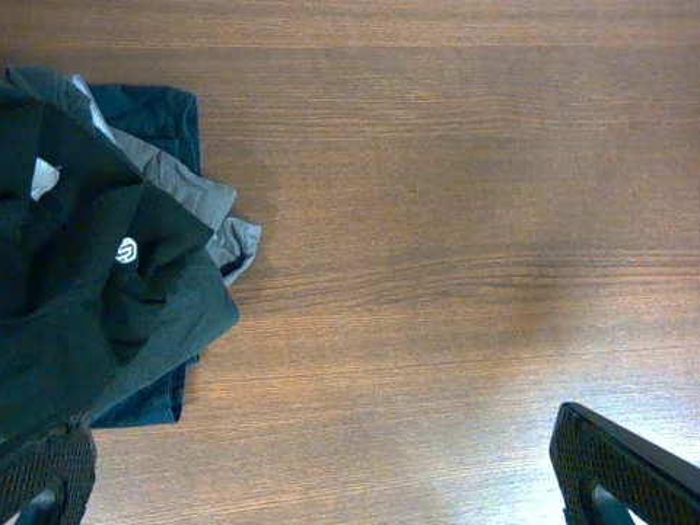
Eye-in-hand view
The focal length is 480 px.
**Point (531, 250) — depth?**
Roughly 49.6 centimetres

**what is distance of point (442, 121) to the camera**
Roughly 50.5 centimetres

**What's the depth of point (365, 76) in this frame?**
Roughly 49.9 centimetres

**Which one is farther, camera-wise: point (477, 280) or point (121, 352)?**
Point (477, 280)

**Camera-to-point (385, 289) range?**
Roughly 46.5 centimetres

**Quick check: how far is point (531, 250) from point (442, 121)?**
Roughly 16.3 centimetres

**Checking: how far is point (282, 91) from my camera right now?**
Roughly 48.2 centimetres

